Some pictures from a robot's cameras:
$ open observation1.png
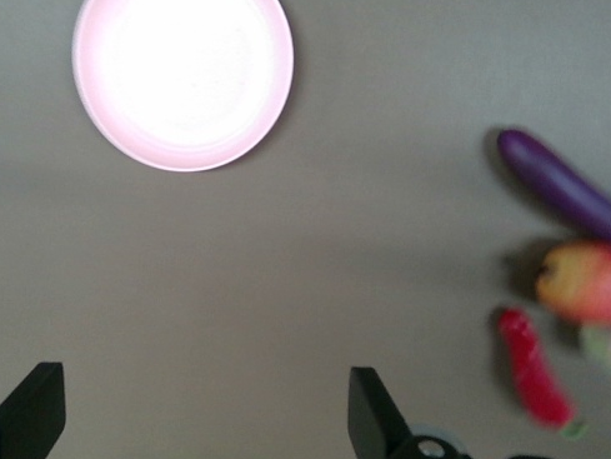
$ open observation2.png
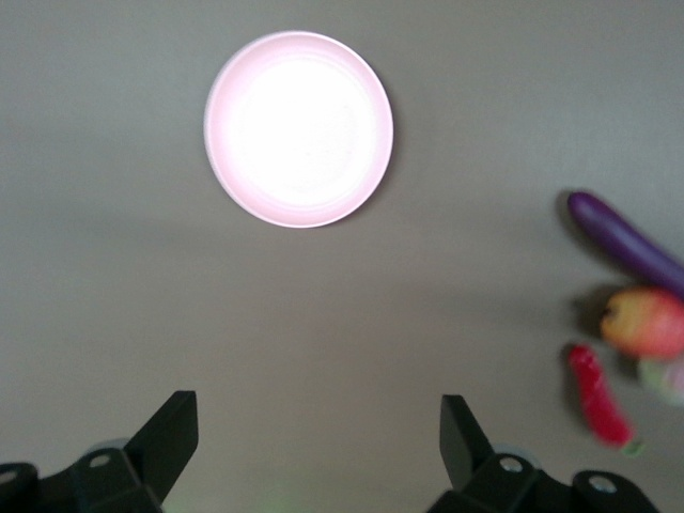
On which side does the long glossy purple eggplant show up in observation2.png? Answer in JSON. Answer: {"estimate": "right"}
